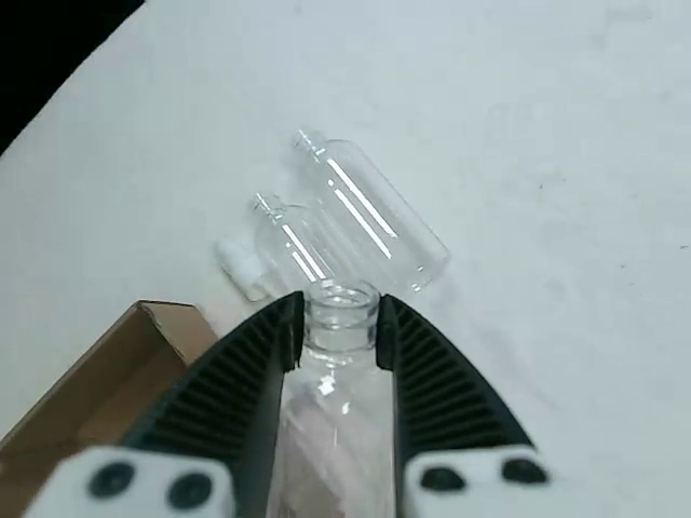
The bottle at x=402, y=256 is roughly 1.9 inches across.
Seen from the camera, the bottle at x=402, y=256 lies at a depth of 11.5 inches.
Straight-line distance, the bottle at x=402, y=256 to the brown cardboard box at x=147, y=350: 7.2 inches.
